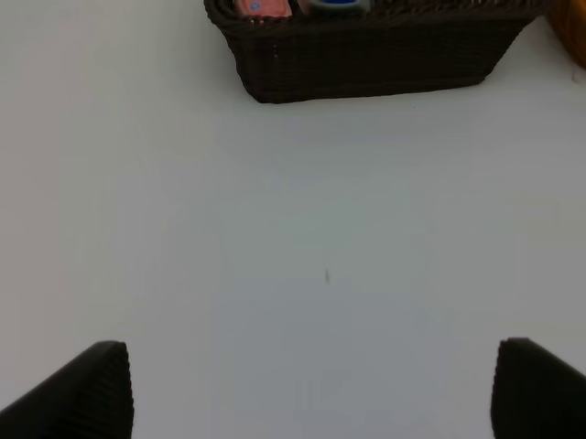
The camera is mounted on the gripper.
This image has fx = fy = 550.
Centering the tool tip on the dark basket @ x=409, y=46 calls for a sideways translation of 9.4 cm right.
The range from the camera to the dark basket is 47.3 cm.
